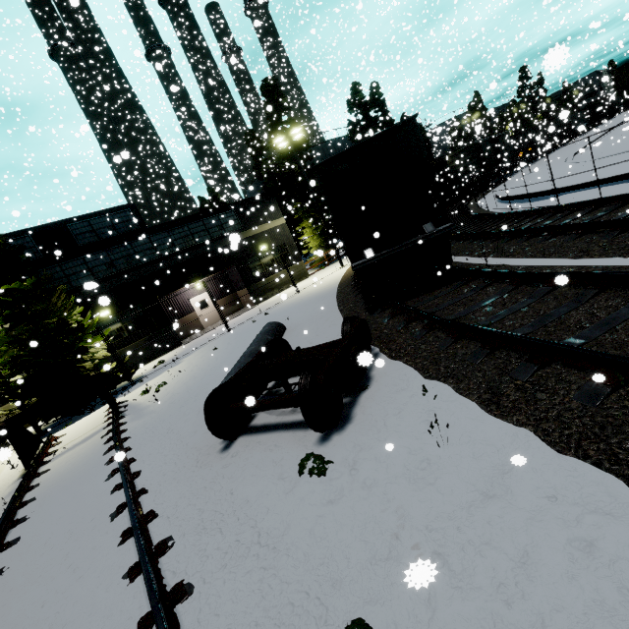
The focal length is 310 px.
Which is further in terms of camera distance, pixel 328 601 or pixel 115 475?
pixel 115 475

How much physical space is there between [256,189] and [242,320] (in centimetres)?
3017

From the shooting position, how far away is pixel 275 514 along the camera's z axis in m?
3.64

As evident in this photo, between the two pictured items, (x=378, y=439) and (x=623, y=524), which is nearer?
(x=623, y=524)

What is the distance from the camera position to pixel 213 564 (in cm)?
322

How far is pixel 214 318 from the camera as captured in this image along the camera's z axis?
24.6 meters

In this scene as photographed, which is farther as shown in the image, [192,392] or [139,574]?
[192,392]

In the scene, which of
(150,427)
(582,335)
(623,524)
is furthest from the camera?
(150,427)

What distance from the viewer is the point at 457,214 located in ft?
74.0

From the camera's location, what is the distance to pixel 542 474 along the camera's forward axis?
2.77 m

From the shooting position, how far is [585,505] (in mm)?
2400

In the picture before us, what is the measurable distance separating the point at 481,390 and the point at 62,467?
9849mm

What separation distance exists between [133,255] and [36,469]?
14.5m

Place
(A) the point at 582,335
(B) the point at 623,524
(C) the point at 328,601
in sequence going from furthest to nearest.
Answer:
(A) the point at 582,335, (C) the point at 328,601, (B) the point at 623,524

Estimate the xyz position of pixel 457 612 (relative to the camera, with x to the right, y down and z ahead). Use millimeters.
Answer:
(969, 2021, 2131)

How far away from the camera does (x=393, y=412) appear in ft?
14.8

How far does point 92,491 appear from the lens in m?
5.94

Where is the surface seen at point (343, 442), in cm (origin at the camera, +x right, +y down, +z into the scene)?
(40, 176, 432)

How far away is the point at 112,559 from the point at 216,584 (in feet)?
6.18

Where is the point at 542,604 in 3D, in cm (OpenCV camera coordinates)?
(144, 184, 199)

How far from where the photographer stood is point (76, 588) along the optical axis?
3.72 m

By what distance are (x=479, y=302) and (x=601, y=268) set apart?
212 cm

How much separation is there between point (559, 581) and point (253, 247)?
24.6m
